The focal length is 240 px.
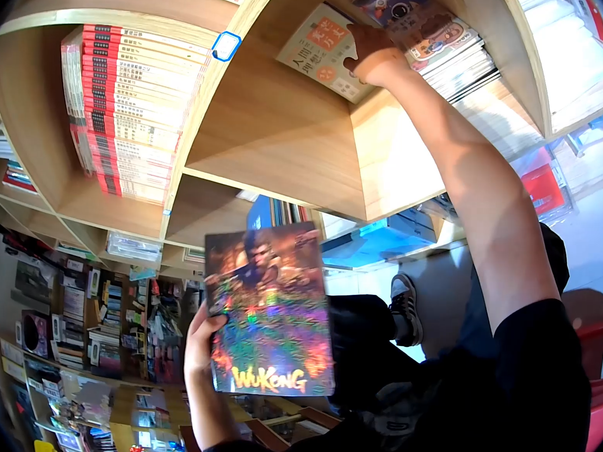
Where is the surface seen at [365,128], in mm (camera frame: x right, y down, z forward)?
(155, -240, 536)

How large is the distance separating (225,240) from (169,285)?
1528 millimetres

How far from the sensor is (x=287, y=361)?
0.965 feet

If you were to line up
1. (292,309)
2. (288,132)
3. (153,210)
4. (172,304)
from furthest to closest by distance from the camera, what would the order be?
(172,304) > (153,210) > (288,132) > (292,309)

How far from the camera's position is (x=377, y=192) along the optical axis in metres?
0.476

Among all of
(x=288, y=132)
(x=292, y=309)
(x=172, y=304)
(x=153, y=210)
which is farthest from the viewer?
(x=172, y=304)

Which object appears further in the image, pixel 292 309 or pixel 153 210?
pixel 153 210

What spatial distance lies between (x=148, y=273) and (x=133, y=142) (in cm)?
105.2

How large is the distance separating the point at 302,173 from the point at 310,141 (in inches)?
3.75

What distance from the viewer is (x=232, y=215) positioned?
75.9 centimetres

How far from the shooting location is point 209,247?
35.6cm

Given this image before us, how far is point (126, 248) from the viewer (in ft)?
2.064

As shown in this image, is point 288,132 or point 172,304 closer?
point 288,132

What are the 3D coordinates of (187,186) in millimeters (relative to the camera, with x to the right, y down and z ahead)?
(-336, -117, 641)

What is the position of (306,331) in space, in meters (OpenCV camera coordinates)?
(0.006, 0.143, 0.301)

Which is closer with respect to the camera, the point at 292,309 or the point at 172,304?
the point at 292,309

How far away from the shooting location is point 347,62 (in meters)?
0.328

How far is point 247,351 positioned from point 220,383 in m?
0.080

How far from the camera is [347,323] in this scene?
0.532 m

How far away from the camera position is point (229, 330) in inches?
12.63

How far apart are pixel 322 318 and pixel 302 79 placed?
55.9cm

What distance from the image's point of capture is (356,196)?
497 mm

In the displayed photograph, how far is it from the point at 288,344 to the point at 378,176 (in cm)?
36.7
